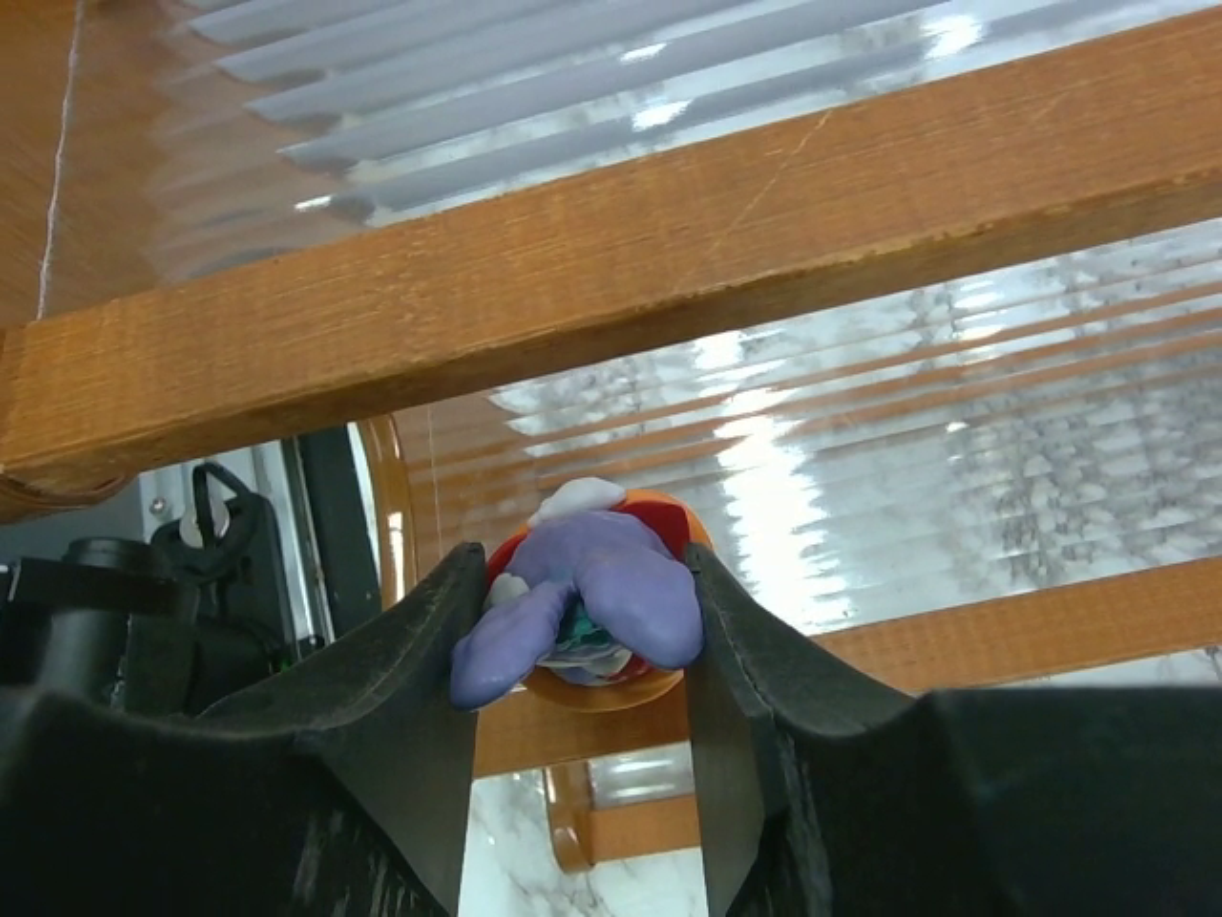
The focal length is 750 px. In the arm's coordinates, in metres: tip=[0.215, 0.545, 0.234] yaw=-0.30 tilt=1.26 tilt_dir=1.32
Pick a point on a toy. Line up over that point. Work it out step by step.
Toy: at (592, 597)
Spot straight below the gripper: (585, 561)
Error right in the image ≈ 0.008 m
Error up in the image ≈ -0.015 m
Image right, in the arm's axes = (cos(yaw), sin(yaw)) = (cos(-0.30), sin(-0.30)) = (0.955, -0.296)
Image up, in the arm's axes = (-sin(yaw), cos(yaw)) = (0.296, 0.955)
Move = error right · image right + error up · image up = 0.008 · (0.955, -0.296) + (-0.015) · (0.296, 0.955) = (0.003, -0.017) m
Target = tip + move = (0.215, 0.545) + (0.003, -0.017) = (0.218, 0.528) m
Distance to move = √(0.003² + (-0.017)²) = 0.017 m
Lined up before moving (within 0.02 m)? 0.017 < 0.02, so yes
